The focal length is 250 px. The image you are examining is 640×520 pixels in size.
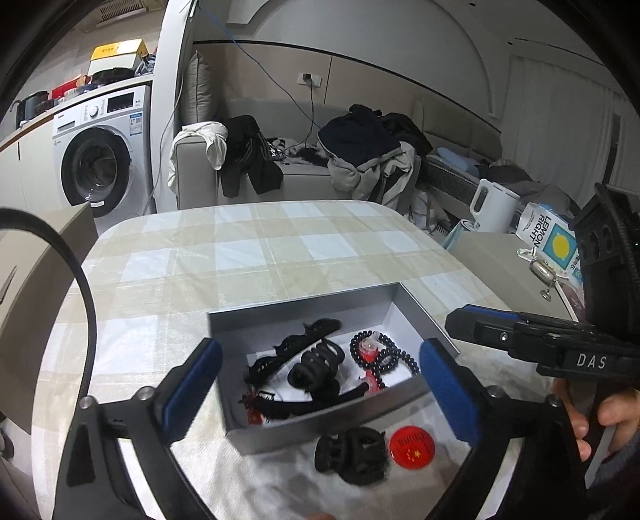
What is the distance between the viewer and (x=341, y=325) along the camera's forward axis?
243 mm

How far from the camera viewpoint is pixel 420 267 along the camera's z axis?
0.397 metres

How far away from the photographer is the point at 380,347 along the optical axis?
9.60 inches

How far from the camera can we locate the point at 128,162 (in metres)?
0.806

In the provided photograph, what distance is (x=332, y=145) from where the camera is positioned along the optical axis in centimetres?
121.5

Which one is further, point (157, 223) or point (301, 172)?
point (301, 172)

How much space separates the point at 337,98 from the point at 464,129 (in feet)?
5.119

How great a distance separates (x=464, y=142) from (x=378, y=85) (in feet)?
4.096

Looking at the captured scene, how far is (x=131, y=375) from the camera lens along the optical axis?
0.169m

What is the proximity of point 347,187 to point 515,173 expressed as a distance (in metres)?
1.819

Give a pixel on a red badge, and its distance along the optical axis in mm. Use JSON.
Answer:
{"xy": [412, 446], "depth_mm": 155}

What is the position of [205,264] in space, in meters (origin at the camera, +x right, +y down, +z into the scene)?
(-0.163, -0.012, 0.323)

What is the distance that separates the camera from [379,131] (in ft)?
3.910

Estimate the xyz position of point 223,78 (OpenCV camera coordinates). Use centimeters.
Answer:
(-65.2, -131.7, 117.7)

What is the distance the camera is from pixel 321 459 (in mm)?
140

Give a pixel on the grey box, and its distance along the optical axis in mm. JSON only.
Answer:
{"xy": [303, 308], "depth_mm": 209}

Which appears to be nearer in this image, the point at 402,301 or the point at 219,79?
the point at 402,301

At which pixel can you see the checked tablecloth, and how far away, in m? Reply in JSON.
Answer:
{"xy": [247, 248], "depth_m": 0.369}

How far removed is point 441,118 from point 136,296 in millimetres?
2659
